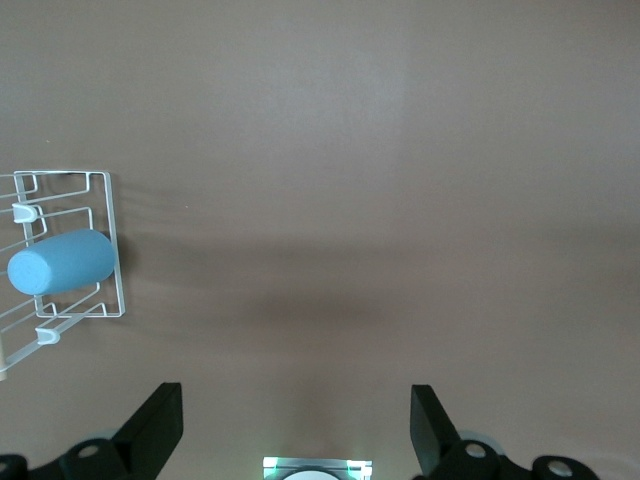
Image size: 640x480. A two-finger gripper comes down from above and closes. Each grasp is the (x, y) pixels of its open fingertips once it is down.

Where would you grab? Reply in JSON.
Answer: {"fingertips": [[17, 247], [76, 291]]}

